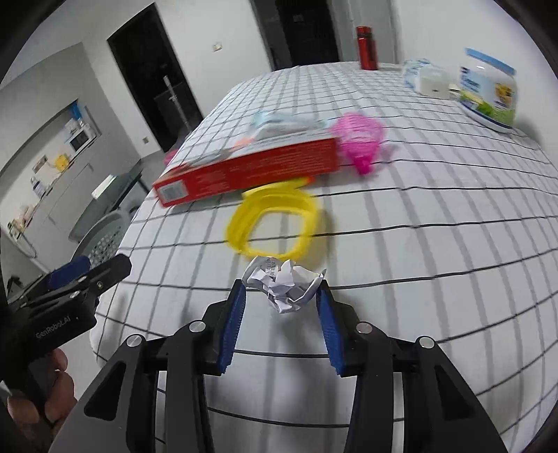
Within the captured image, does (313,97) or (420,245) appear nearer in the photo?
(420,245)

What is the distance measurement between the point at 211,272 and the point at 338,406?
0.465ft

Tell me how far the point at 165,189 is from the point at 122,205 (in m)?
2.395

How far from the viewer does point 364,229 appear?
16.5cm

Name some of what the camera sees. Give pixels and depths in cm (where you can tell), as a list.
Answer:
- crumpled white paper ball (287,286): 10.6 cm
- yellow ring (276,223)
- red box (251,171): 20.2 cm
- cream jar (488,94)
- checked tablecloth (436,223): 14.9 cm
- pink mesh cup (359,139)

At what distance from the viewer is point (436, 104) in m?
0.302

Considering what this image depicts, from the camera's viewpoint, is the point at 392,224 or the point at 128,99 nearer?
the point at 392,224

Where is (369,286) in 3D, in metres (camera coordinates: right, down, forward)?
(0.061, 0.033, 0.136)

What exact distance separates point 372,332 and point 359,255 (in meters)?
0.088

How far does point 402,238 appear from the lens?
151mm

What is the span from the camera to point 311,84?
0.481 m

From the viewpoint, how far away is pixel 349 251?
15.7 centimetres

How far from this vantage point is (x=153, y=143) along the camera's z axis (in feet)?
7.899

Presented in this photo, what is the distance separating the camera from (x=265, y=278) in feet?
0.357

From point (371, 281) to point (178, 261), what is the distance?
0.564ft

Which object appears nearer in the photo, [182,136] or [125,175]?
[125,175]

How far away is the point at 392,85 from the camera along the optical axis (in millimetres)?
405

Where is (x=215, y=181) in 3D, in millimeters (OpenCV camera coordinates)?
(-68, -59, 210)
